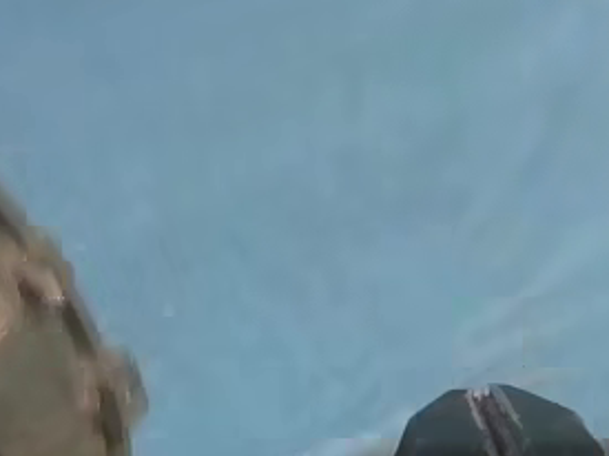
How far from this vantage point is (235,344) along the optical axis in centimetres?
18.2

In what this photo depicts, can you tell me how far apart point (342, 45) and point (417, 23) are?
0.025 metres

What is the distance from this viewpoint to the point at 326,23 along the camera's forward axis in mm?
272

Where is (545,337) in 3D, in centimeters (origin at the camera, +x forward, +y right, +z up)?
(17.6, 5.0, -2.3)

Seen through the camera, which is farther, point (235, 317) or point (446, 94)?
point (446, 94)

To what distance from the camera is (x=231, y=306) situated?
0.190 metres

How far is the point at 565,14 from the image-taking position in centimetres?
26.7

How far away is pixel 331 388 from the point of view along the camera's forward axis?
0.171m

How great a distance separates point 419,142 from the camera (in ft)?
0.743

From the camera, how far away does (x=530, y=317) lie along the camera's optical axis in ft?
0.591

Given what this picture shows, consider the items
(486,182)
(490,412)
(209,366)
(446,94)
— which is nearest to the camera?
(490,412)

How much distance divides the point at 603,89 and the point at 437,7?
0.062 metres

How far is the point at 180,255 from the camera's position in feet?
0.664

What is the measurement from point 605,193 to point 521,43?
0.222 feet

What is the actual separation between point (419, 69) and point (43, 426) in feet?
0.607

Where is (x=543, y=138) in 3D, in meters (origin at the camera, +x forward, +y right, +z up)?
(0.224, 0.062, 0.023)

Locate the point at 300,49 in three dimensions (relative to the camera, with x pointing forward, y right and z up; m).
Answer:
(0.262, -0.001, 0.051)

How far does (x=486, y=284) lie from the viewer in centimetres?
18.8

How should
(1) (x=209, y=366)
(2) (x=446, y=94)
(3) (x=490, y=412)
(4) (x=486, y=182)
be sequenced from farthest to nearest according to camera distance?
(2) (x=446, y=94) → (4) (x=486, y=182) → (1) (x=209, y=366) → (3) (x=490, y=412)

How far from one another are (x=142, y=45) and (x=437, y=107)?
9.1 centimetres

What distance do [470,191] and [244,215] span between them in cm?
5.4

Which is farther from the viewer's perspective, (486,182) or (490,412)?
(486,182)
